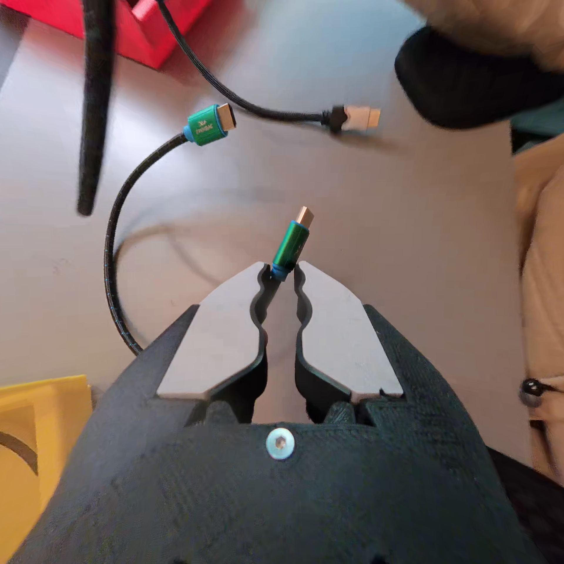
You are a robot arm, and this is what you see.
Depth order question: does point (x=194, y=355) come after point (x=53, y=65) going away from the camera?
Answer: no
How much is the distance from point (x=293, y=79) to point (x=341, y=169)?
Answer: about 12.5 cm
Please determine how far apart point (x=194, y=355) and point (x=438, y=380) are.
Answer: about 7.2 cm
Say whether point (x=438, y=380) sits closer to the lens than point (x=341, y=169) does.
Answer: yes
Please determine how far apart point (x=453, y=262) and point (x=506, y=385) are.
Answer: about 10.9 cm
